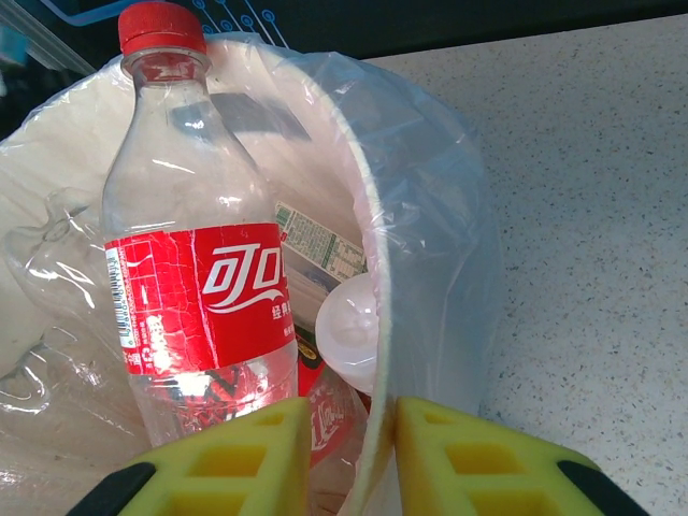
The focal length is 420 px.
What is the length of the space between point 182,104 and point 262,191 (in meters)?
0.042

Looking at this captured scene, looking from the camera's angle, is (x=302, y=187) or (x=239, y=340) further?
(x=302, y=187)

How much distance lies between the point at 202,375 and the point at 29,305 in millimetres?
175

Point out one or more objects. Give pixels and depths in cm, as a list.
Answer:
- red-labelled bottle (200, 290): 13.5 cm

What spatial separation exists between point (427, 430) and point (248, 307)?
0.085 metres

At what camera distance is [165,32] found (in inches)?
5.77

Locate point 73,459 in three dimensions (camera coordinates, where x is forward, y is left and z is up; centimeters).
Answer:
(23.0, 15.0, -10.9)

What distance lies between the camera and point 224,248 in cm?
13.9

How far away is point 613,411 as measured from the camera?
1.022 feet

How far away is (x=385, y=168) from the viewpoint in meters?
0.119

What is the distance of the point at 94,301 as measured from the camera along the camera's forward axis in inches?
10.20

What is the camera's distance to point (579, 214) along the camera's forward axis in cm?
37.6

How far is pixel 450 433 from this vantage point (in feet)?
0.235

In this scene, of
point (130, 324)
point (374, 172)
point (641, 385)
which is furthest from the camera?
point (641, 385)

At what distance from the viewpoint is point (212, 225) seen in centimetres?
13.9

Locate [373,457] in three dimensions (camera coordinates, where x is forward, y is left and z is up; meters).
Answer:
(0.086, -0.006, -0.040)

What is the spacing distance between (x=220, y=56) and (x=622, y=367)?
0.345 metres

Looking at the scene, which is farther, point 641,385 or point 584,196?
point 584,196
